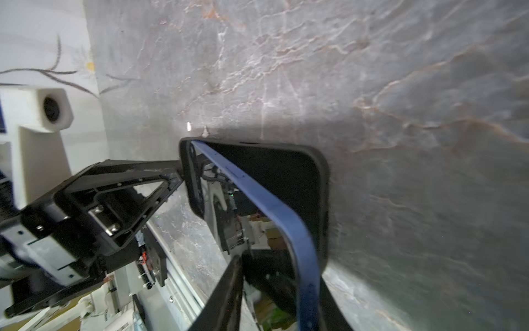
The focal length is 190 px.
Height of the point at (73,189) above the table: 3 in
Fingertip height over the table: 1 in
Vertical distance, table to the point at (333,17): 0 in
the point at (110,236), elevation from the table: 3 in
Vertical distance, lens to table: 4 in
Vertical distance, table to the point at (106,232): 3 in
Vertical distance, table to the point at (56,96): 3 in
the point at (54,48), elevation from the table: 2 in
